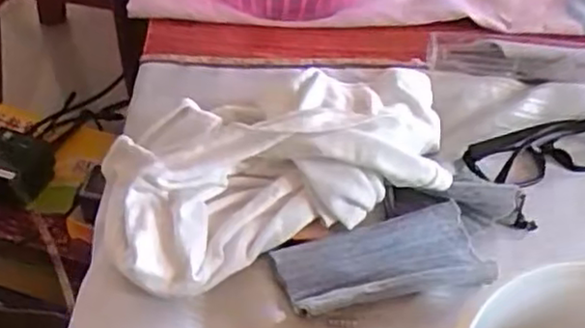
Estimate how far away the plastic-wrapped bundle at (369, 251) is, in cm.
42.2
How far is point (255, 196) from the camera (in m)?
0.422
